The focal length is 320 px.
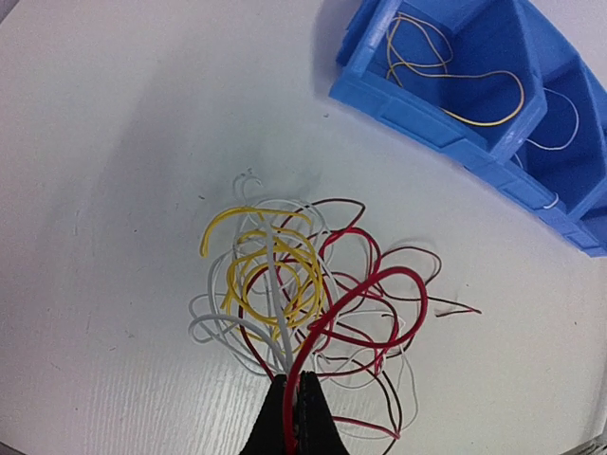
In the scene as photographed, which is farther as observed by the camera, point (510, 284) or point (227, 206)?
point (510, 284)

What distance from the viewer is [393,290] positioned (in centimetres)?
25.0

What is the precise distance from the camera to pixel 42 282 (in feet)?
0.568

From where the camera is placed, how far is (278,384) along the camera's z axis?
0.273 feet

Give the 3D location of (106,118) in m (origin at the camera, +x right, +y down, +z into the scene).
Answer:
(-0.140, -0.078, 0.206)

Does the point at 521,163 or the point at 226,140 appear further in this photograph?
the point at 521,163

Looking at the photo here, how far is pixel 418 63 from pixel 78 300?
0.379m

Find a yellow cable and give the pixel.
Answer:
[486, 124]

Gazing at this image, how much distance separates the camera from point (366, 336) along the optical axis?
0.236 metres

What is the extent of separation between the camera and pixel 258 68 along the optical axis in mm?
250

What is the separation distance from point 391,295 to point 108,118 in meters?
0.259

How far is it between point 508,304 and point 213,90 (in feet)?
1.175

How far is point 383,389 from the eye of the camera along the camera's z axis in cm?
23.2

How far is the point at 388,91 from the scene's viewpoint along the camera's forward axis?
21.6cm

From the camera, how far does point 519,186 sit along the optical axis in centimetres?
26.2

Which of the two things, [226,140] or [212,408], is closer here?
[212,408]

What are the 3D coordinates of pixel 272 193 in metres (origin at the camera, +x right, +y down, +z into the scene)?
(-0.015, -0.021, 0.234)

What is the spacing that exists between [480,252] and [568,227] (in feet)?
0.479
